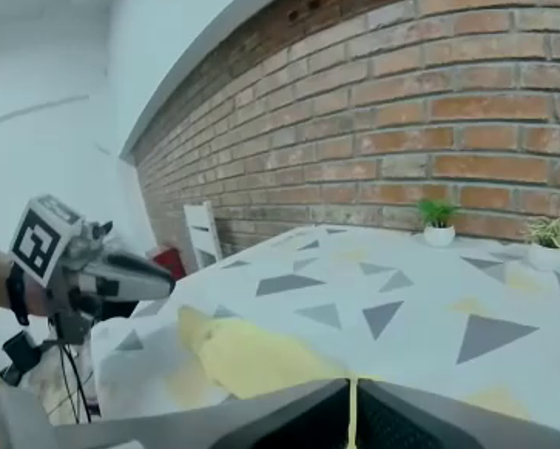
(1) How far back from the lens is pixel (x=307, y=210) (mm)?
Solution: about 723mm
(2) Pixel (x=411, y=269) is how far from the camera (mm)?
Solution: about 324mm
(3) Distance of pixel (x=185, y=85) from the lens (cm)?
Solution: about 113.7cm
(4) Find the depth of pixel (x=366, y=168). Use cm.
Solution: about 53.7cm
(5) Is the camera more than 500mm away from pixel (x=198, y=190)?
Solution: yes
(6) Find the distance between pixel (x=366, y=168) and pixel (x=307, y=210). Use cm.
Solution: about 24.0cm
